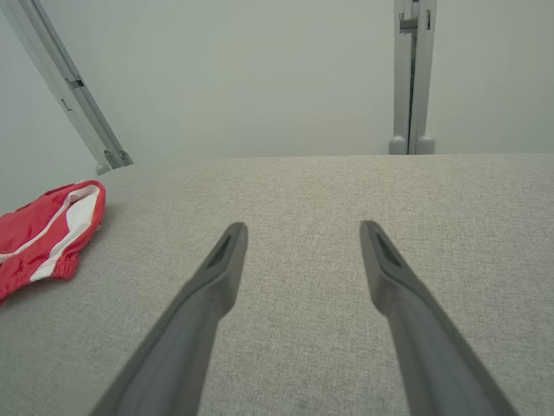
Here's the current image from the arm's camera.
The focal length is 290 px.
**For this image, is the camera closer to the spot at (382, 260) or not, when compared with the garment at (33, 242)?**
Yes.

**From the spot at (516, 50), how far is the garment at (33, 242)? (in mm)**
About 858 millimetres.

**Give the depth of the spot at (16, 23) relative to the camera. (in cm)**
About 75.0 centimetres.

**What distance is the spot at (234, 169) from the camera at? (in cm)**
About 45.9 centimetres.

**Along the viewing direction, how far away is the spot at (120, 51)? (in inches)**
About 32.7 inches.

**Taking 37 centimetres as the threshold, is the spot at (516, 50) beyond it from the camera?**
Yes.

